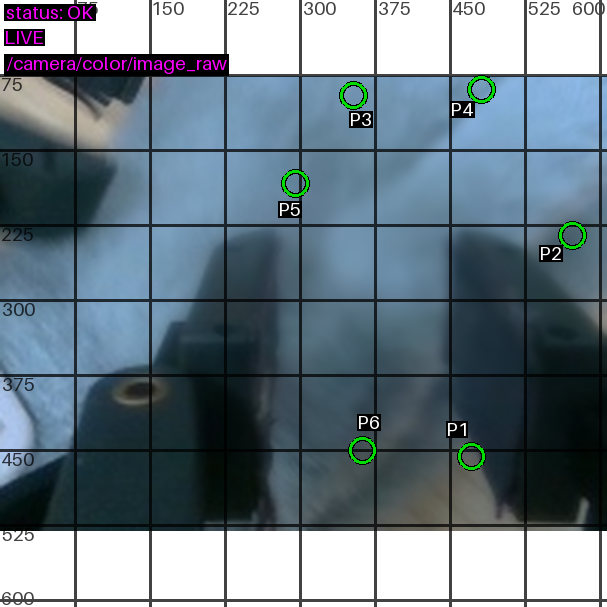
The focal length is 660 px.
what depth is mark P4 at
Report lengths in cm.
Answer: 13.0
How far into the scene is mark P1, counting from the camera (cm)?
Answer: 15.4
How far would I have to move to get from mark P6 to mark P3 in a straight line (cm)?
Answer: 7.1
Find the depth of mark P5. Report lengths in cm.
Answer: 13.3
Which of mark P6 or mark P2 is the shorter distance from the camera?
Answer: mark P6
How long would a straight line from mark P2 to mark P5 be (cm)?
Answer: 6.5
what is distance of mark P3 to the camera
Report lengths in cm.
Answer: 13.4
